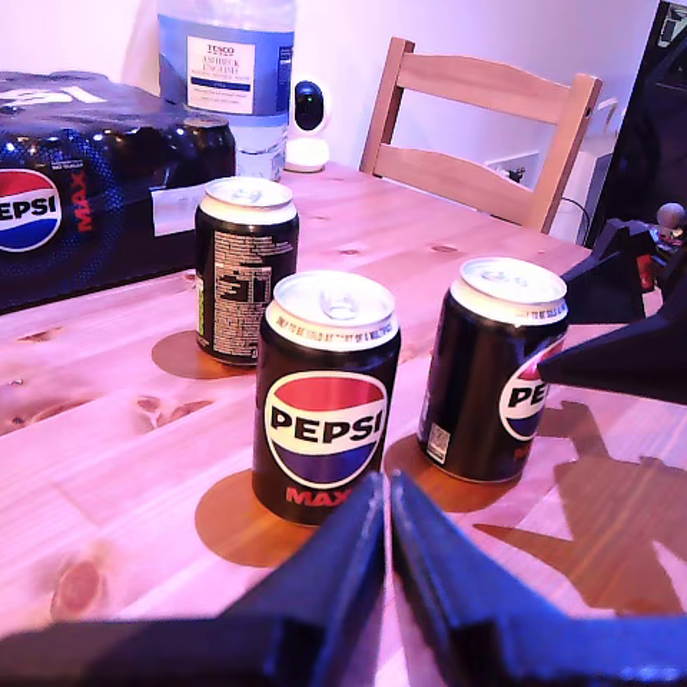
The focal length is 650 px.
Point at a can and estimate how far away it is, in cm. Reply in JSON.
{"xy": [331, 328], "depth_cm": 26.7}
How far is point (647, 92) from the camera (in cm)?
225.9
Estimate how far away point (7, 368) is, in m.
0.406
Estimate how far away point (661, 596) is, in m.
0.313
